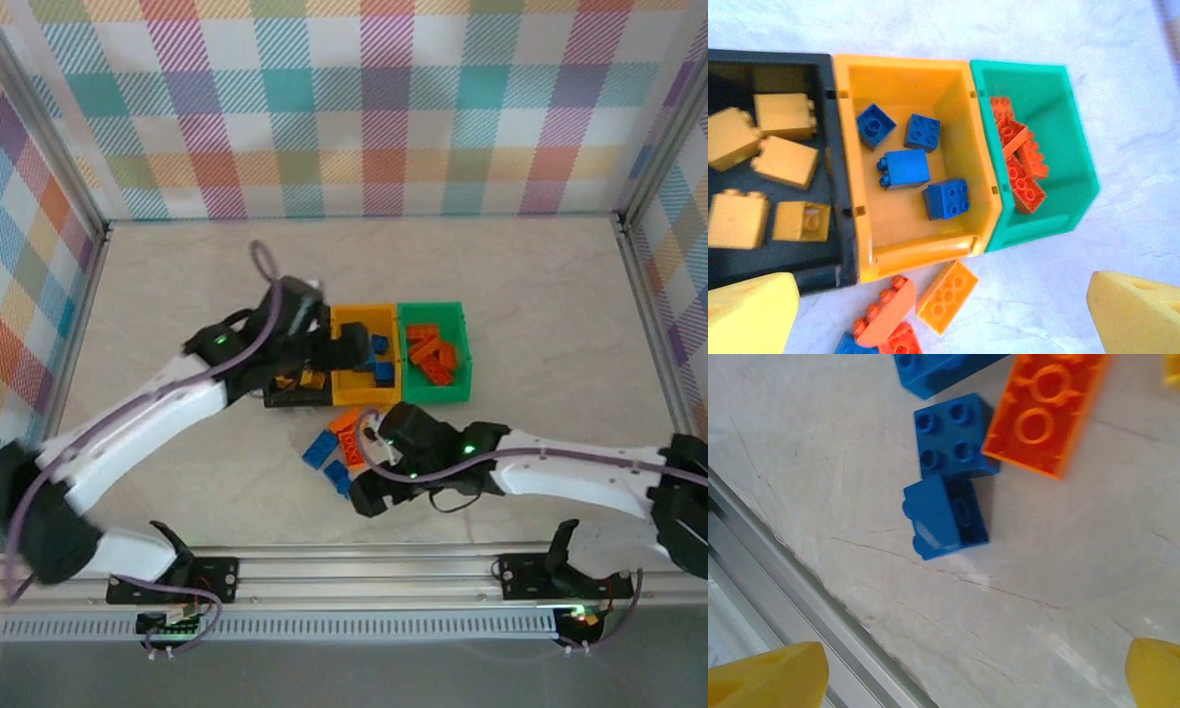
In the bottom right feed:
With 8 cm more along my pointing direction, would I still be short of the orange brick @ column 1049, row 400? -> No
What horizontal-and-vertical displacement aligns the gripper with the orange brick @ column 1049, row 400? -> Right by 2.7 cm and up by 6.4 cm
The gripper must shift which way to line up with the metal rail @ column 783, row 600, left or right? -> Left
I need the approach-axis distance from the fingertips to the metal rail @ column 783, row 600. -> 10.1 cm
